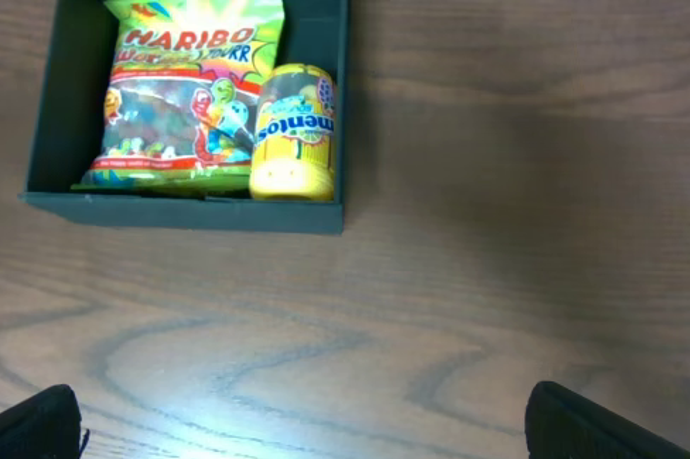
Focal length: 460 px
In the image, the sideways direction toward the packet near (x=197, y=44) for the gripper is left.
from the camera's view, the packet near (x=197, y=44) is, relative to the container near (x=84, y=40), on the right.
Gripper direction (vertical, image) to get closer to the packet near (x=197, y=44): up.
